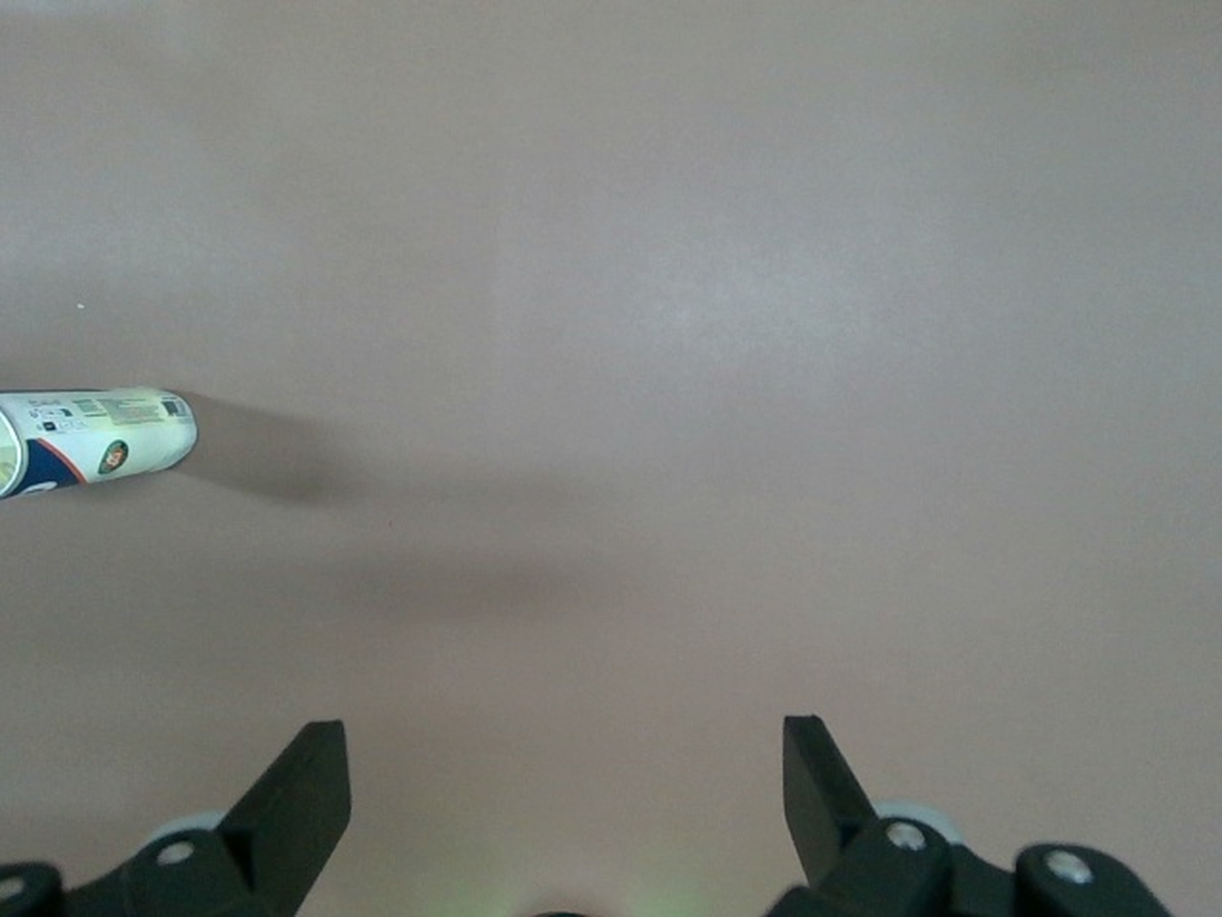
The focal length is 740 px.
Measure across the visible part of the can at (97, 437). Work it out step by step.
True size ≈ 6.9 cm
Edge pixels: (96, 391), (99, 481)
Apparent size = √((99 - 96)² + (481 - 391)²) = 90 px
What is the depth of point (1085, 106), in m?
0.623
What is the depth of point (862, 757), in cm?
70.2
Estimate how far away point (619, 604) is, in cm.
68.6
